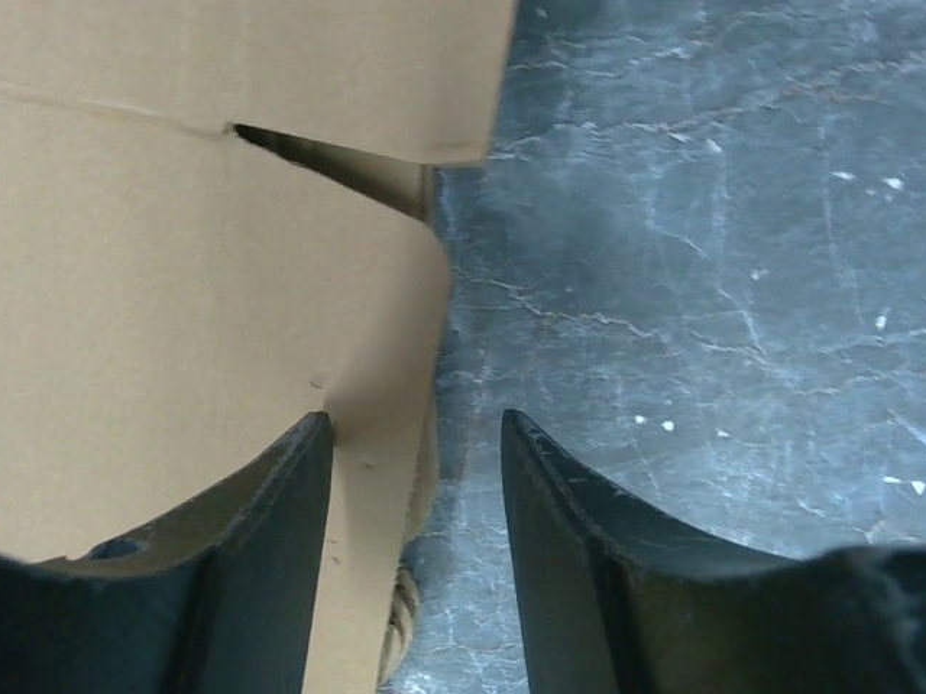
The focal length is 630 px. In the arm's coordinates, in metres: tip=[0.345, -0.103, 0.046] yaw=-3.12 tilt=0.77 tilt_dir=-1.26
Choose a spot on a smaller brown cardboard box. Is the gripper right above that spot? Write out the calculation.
Smaller brown cardboard box: at (103, 289)
Spot straight below the gripper: (417, 424)
Error right in the picture ~ -0.081 m
Error up in the picture ~ 0.033 m
Picture right, in the arm's axes = (cos(yaw), sin(yaw)) = (cos(-3.12), sin(-3.12)) = (-1.000, -0.022)
Picture up, in the arm's axes = (-sin(yaw), cos(yaw)) = (0.022, -1.000)
Move = error right * picture right + error up * picture up = -0.081 * (-1.000, -0.022) + 0.033 * (0.022, -1.000) = (0.082, -0.031) m
New position = tip + move = (0.345, -0.103) + (0.082, -0.031) = (0.427, -0.134) m
Distance to move = sqrt(0.082**2 + (-0.031)**2) = 0.088 m
Lined up (within 0.02 m)? 0.088 >= 0.02, so no
